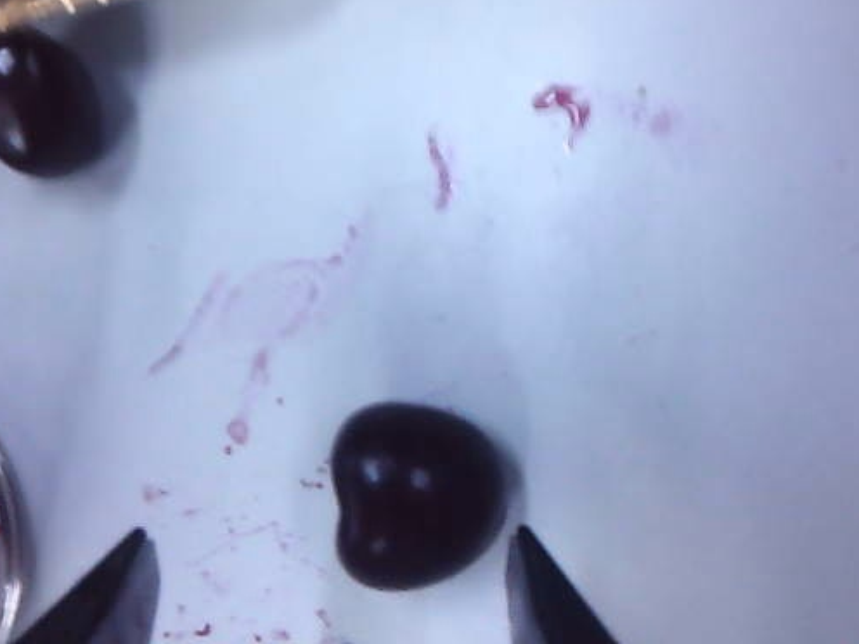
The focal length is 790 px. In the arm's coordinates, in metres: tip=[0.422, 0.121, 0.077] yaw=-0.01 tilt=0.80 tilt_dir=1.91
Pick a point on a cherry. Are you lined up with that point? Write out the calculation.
Cherry: pixel (414, 492)
Spot straight below the gripper: (399, 504)
Offset right in the picture: about 0.002 m
Offset up in the picture: about 0.001 m
Picture right, in the arm's axes = (cos(yaw), sin(yaw)) = (cos(-0.01), sin(-0.01)) = (1.000, -0.010)
Picture up, in the arm's axes = (-sin(yaw), cos(yaw)) = (0.010, 1.000)
Move = offset right * picture right + offset up * picture up = 0.002 * (1.000, -0.010) + 0.001 * (0.010, 1.000) = (0.002, 0.001) m
Goal = tip + move = (0.422, 0.121) + (0.002, 0.001) = (0.424, 0.122) m
Distance to move = sqrt(0.002^2 + 0.001^2) = 0.002 m
Lined up (within 0.02 m)? 0.002 < 0.02, so yes
